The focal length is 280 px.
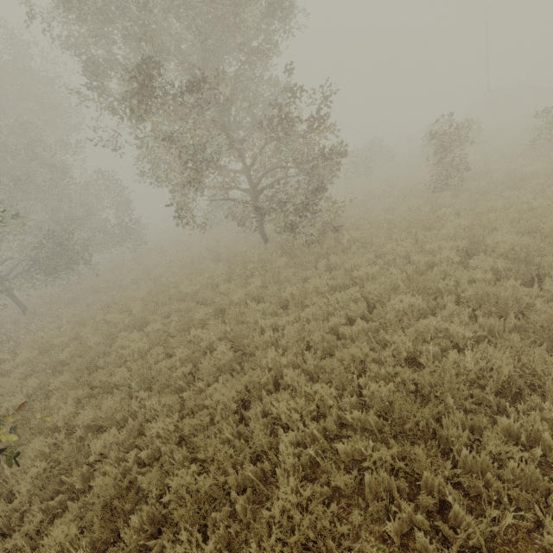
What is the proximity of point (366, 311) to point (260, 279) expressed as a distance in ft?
14.1

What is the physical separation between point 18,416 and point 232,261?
31.6 ft

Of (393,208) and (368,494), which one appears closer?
(368,494)

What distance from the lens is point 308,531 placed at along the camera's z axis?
2760 millimetres

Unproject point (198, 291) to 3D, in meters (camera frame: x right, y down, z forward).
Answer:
(-3.05, 0.59, 10.79)

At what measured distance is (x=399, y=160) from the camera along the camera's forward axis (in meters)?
26.0

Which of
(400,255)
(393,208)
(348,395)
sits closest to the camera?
(348,395)

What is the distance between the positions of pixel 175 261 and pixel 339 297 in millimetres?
13373

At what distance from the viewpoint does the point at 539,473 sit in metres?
2.93

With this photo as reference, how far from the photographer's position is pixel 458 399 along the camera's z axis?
12.0ft

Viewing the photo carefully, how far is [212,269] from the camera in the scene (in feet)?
42.6

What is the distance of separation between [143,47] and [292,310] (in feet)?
27.0

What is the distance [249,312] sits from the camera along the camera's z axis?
7.58m

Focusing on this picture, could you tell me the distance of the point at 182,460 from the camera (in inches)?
167

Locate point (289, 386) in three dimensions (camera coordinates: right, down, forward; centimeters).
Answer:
(23, 202, 507)

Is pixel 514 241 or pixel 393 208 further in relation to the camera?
pixel 393 208

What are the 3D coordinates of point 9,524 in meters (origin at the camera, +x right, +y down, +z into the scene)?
(-4.08, 3.80, 4.23)

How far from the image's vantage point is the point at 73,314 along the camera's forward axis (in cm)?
1349

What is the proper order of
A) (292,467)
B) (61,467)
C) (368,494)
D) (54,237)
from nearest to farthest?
(368,494) < (292,467) < (61,467) < (54,237)

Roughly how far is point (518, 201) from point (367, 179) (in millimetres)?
15715

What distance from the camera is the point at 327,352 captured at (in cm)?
569

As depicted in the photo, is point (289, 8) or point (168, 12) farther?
point (168, 12)

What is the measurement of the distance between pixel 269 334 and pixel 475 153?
1863cm
